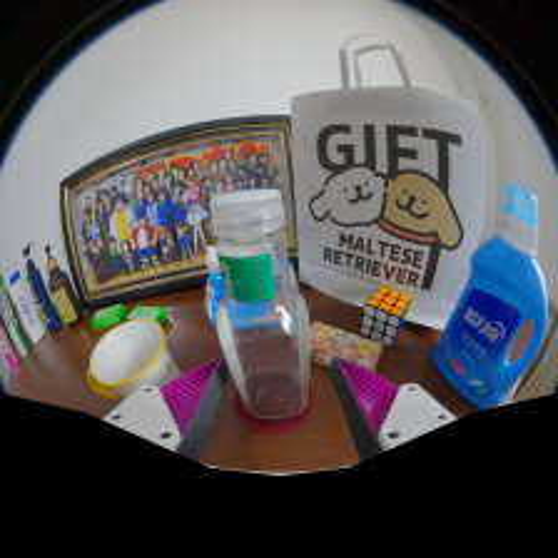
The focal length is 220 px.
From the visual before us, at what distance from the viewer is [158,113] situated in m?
0.318

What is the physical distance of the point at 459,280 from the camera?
21.2 cm

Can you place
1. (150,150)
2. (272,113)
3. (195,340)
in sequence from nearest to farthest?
(195,340), (150,150), (272,113)

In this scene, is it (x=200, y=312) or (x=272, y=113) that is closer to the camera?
(x=200, y=312)

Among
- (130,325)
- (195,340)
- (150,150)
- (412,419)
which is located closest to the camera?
(412,419)

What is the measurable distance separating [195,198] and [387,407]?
1.465ft

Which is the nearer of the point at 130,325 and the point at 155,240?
the point at 130,325

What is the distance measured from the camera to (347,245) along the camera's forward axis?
315mm

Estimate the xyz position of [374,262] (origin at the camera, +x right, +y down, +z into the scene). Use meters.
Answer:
(0.137, -0.022, 0.295)

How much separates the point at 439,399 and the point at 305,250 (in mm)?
317

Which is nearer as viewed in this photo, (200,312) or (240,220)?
(240,220)

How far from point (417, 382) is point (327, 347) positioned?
4.97 inches

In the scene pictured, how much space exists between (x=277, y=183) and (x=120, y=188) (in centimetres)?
35.1

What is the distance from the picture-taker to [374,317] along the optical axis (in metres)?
0.259

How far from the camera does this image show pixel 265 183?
0.426 metres

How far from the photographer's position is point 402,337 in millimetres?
272

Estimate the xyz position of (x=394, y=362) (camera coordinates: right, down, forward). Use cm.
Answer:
(14.6, 10.8, 23.5)

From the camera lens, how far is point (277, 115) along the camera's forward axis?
35.9 cm

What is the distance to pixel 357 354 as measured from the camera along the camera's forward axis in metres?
0.233

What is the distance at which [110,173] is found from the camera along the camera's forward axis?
0.322m

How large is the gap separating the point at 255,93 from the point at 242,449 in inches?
24.50

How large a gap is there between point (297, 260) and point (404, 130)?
0.344 metres

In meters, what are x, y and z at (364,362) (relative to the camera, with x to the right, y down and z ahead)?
(0.096, 0.097, 0.222)
